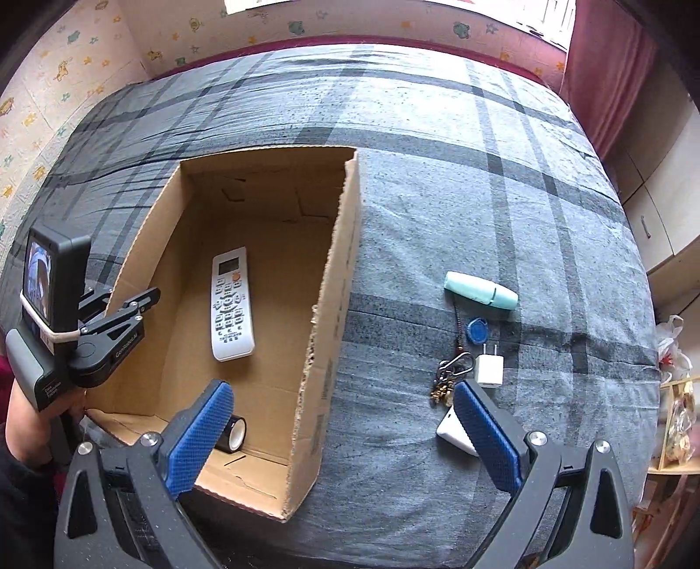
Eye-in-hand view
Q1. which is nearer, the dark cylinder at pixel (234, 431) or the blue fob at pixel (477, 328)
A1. dark cylinder

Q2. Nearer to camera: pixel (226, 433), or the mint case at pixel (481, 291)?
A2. pixel (226, 433)

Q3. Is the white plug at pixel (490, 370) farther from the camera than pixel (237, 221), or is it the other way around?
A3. pixel (237, 221)

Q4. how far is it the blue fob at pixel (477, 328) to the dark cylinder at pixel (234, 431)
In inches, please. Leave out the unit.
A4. 10.5

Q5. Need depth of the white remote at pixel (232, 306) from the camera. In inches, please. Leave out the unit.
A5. 10.5

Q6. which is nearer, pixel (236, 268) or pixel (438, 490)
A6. pixel (438, 490)

